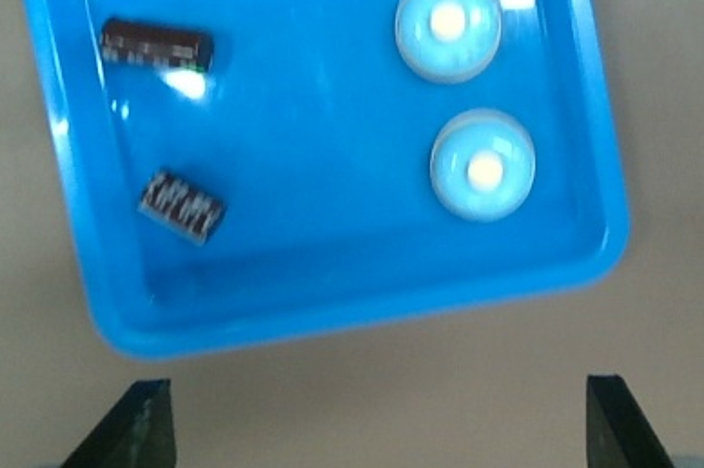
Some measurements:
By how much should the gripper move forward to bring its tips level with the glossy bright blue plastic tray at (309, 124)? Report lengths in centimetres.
29.0 cm
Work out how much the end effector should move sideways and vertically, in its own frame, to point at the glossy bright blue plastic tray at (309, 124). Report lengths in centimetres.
left 6.0 cm / up 3.4 cm
